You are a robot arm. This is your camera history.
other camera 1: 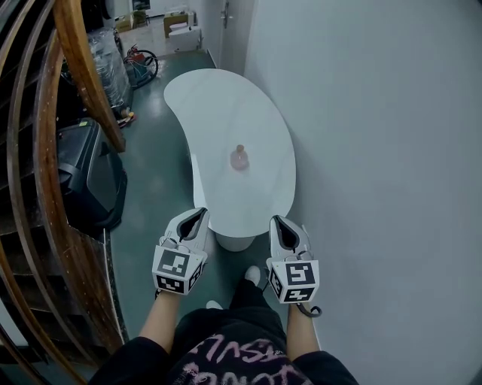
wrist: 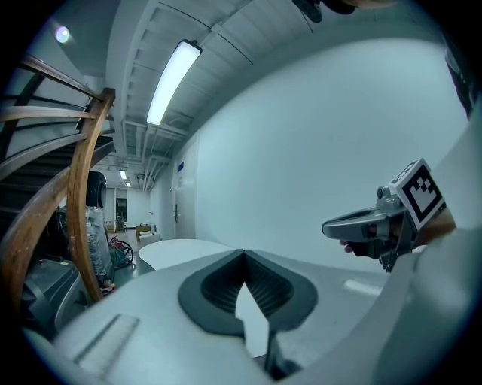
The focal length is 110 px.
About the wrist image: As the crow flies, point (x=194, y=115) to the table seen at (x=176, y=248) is 72 in.
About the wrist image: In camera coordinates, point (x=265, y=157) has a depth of 27 in.
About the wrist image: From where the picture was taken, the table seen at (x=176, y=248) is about 31 in away.
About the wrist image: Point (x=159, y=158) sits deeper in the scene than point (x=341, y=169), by 67 in.
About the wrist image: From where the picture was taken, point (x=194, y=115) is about 59 in away.
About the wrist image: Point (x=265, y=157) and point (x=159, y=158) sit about 98 in from each other.
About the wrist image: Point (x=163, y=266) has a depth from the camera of 19 in.
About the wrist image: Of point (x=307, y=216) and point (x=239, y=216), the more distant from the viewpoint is point (x=239, y=216).
